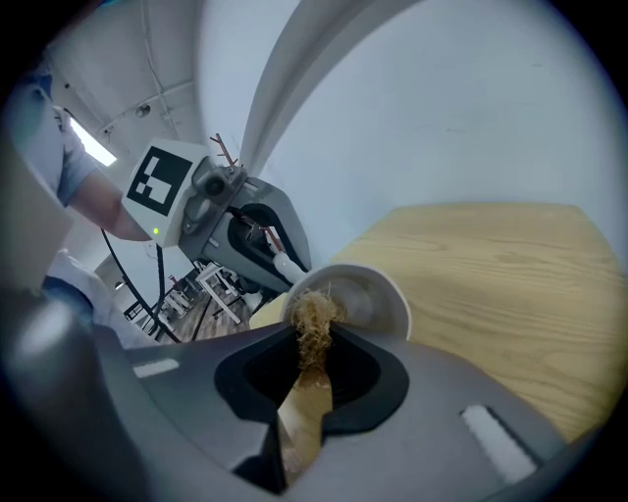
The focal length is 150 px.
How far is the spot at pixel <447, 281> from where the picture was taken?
The camera is 17.3 cm from the spot at pixel <447, 281>.
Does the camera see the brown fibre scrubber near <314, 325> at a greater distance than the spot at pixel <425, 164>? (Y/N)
N.
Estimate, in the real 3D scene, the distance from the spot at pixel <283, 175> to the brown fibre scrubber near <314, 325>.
It's about 107.5 cm.
